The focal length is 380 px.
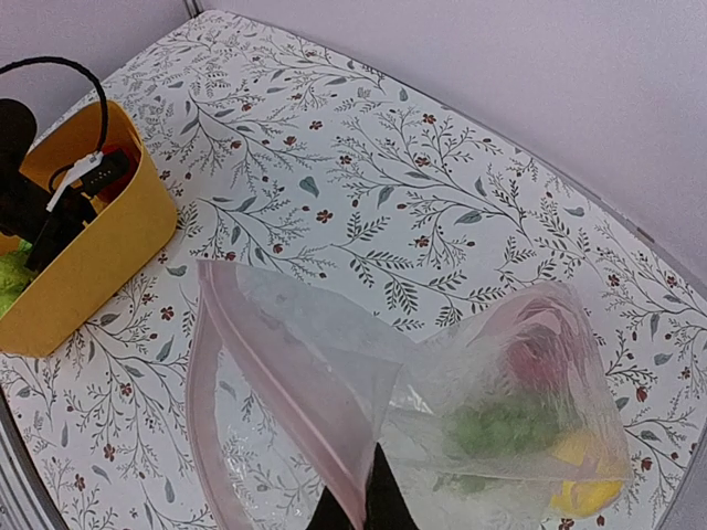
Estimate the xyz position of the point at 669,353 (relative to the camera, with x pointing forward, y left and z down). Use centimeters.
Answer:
(30.3, -34.5, 10.0)

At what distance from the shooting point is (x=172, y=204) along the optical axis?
0.39m

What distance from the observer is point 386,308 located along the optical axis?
0.35 metres

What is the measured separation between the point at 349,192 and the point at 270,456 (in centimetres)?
28.4

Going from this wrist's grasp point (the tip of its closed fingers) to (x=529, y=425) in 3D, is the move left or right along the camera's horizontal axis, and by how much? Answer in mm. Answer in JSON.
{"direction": "right", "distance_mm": 150}

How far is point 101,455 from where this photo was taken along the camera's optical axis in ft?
0.99

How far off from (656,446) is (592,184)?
318 millimetres

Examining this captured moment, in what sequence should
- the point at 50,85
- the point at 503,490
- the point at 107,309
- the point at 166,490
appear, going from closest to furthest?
the point at 503,490 < the point at 166,490 < the point at 107,309 < the point at 50,85

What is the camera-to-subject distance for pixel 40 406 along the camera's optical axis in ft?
1.06

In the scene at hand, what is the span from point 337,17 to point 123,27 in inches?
19.79

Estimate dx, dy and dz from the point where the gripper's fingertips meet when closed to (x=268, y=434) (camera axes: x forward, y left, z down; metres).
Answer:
(0.216, 0.079, 0.102)

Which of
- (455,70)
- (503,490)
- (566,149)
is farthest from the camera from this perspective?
(455,70)

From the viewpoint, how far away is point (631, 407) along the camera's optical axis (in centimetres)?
28.7

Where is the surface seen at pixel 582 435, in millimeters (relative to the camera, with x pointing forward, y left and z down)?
(270, -204, 155)

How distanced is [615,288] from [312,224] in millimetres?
341

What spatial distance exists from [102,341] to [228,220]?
207 mm

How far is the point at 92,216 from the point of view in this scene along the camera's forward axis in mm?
351

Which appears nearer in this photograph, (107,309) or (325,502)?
(325,502)

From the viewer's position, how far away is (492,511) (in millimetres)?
260

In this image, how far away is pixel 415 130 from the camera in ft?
1.47

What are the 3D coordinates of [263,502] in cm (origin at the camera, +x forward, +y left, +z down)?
(28.1, 8.1, 21.4)

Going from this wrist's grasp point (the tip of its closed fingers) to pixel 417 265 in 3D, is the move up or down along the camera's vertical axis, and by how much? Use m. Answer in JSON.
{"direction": "up", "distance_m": 0.049}

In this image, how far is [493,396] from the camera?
29.7 centimetres

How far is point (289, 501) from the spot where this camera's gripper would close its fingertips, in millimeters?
252

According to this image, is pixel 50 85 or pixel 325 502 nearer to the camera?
pixel 325 502

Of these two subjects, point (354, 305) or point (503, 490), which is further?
point (354, 305)

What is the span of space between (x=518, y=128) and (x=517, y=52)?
107 mm
